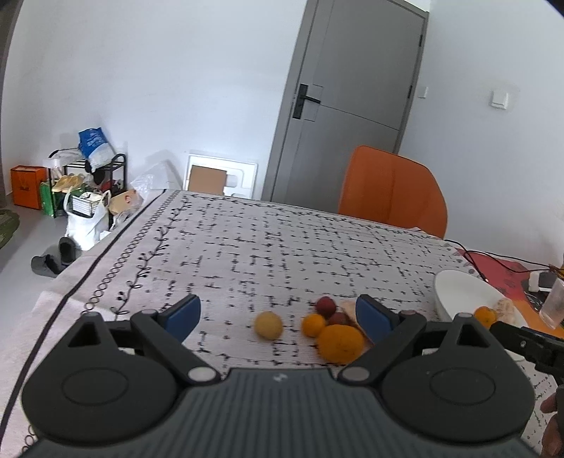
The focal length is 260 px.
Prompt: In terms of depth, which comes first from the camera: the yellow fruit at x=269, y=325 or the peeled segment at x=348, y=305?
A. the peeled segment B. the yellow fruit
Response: B

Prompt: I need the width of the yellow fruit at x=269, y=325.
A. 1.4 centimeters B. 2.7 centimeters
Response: B

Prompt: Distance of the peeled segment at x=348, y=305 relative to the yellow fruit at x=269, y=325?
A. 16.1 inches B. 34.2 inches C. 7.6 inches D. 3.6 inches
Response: D

